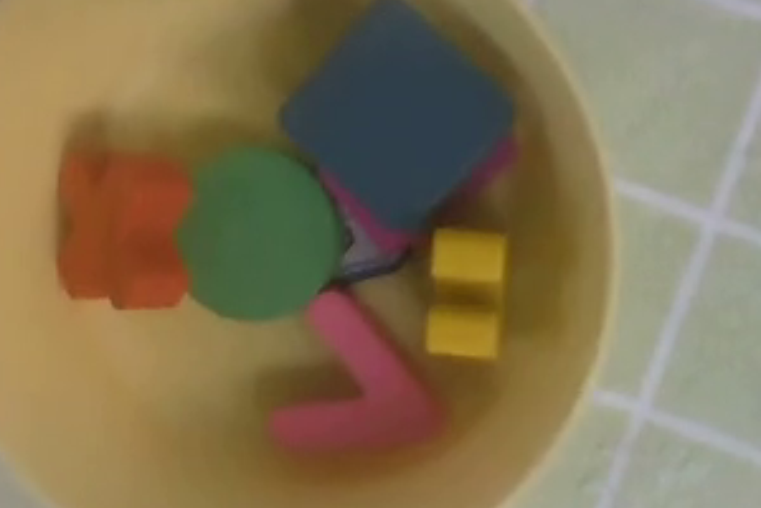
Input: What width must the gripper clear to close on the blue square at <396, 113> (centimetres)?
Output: roughly 3.4 cm
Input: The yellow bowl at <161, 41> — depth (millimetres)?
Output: roughly 306 mm
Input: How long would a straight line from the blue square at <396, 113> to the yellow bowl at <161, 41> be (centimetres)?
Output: roughly 5.7 cm
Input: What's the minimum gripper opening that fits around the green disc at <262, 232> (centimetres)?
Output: roughly 3.1 cm
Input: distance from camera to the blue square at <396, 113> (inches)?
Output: roughly 11.1 in
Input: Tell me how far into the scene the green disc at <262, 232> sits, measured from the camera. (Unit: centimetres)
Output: roughly 29.7 cm
